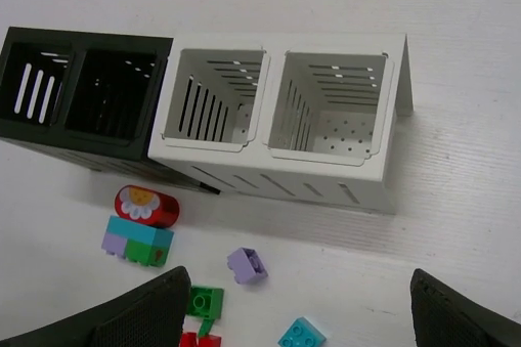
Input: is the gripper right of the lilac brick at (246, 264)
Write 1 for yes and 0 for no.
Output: 1
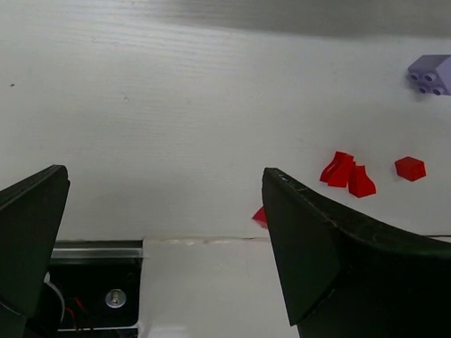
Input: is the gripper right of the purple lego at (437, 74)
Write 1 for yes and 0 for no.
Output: 0
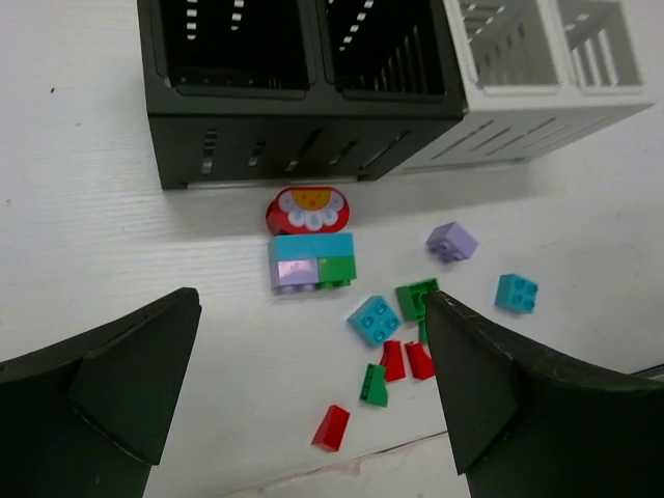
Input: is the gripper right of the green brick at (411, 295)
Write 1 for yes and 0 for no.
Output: 0
